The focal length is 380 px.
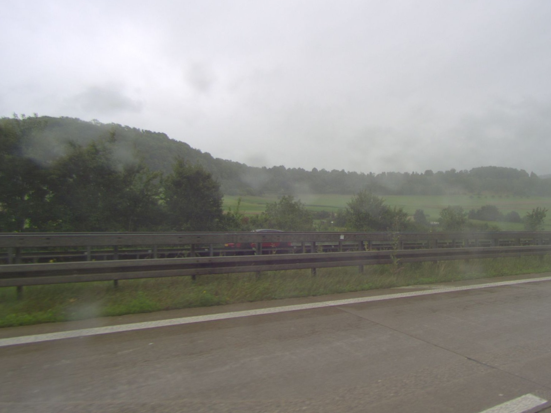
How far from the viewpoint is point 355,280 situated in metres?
8.19

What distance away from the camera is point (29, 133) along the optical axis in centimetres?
2687

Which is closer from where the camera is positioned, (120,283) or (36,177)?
(120,283)

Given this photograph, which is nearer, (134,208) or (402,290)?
(402,290)

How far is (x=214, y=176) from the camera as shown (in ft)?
109

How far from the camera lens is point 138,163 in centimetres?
3027

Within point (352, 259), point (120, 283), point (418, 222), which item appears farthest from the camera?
point (418, 222)

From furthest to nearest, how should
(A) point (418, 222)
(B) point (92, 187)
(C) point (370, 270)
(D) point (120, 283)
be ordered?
(A) point (418, 222) > (B) point (92, 187) > (C) point (370, 270) > (D) point (120, 283)

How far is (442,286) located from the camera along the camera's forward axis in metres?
8.97

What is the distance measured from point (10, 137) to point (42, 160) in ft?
7.80

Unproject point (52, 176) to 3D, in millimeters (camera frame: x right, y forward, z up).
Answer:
(-14683, 26581, 1881)

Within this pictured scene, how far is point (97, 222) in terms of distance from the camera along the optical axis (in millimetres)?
28882

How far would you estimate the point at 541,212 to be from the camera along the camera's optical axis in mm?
53096

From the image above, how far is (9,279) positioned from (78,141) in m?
25.8

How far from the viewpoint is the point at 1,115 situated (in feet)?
89.5

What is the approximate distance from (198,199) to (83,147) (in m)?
8.80

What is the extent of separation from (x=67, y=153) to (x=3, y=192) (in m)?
4.82

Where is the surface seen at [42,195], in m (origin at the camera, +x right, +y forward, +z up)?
(-17.73, 30.73, 0.78)

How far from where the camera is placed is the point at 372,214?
4069 cm

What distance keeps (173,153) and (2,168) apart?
10.9 m

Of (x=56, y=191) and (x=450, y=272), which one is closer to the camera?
(x=450, y=272)

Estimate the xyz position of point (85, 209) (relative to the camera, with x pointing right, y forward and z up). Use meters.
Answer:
(-13.59, 28.58, -0.26)

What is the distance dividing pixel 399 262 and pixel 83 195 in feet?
84.2
